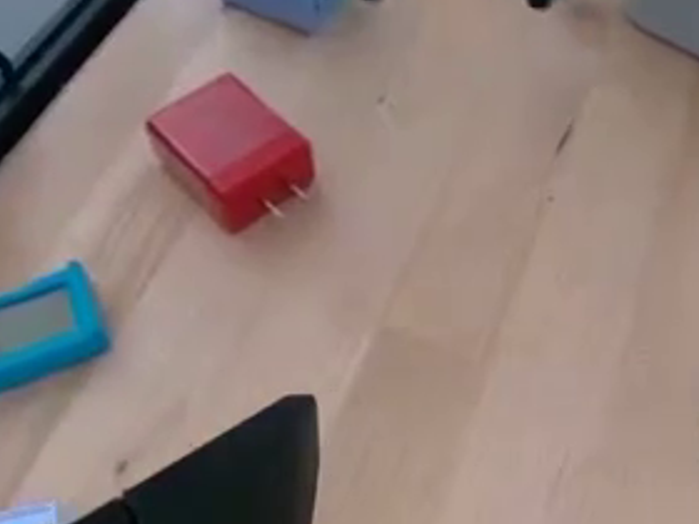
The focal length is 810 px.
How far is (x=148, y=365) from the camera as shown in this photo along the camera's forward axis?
0.32m

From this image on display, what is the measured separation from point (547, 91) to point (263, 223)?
0.15 metres

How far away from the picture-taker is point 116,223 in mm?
359

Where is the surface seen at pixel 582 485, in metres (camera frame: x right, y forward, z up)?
(0.083, 0.280, -0.080)

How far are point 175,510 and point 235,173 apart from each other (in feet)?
0.89

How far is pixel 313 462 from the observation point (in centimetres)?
10.6

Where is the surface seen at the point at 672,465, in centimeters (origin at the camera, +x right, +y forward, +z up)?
(11.8, 28.2, -7.4)

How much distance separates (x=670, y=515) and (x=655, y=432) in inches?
1.23

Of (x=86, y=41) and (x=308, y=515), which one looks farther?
(x=86, y=41)

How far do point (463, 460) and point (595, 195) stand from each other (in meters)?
0.14

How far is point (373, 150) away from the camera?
37.3 centimetres

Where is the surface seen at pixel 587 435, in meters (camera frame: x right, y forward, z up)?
(0.088, 0.290, -0.064)

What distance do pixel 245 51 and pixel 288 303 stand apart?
0.15 m

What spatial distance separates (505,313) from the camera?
1.054 ft

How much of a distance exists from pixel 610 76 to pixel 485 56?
2.46 inches

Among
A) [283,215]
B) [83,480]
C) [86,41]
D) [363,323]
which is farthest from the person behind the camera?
[86,41]

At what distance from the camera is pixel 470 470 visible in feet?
0.94

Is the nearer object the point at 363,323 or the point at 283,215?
the point at 363,323

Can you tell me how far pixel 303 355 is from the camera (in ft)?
1.04

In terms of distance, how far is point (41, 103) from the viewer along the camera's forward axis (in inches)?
16.05

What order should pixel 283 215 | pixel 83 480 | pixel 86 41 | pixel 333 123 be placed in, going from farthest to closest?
pixel 86 41
pixel 333 123
pixel 283 215
pixel 83 480

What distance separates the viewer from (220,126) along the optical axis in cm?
35.0

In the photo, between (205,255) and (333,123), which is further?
(333,123)
